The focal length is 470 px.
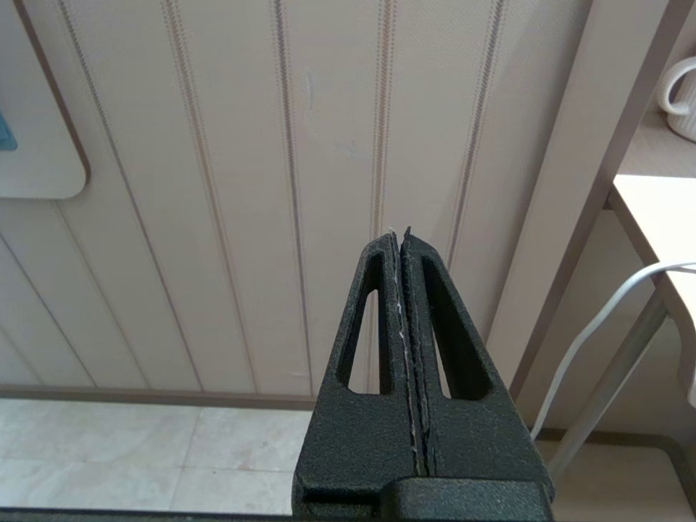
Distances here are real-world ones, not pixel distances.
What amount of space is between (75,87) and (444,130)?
43.4 centimetres

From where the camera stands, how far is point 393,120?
561mm

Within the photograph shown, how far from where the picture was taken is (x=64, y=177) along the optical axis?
24.31 inches

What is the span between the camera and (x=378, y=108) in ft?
1.807

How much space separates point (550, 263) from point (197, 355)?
642mm

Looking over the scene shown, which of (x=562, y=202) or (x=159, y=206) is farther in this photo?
(x=159, y=206)

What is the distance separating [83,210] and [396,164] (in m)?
0.441

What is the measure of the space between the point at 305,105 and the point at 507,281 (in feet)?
1.275

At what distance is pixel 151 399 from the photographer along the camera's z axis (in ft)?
3.154

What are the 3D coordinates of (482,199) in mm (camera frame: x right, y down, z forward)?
(180, -83, 626)

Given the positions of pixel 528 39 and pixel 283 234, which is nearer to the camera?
pixel 528 39

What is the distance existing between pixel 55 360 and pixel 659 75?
102.5 centimetres

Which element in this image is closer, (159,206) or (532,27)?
(532,27)

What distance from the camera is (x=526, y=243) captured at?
0.605m

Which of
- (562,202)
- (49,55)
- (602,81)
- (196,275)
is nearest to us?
(602,81)

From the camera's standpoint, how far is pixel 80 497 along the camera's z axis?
0.852 meters

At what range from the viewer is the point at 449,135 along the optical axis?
0.568m

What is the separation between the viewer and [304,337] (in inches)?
32.58

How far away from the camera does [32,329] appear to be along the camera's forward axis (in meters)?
0.847

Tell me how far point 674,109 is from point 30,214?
0.805 m

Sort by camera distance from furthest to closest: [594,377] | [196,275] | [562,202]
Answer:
[594,377] > [196,275] > [562,202]

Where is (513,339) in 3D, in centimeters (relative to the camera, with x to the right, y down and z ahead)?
(22.9, 10.9, 64.4)

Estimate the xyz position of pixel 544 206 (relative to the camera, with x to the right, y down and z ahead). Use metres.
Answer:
(0.229, -0.064, 0.544)
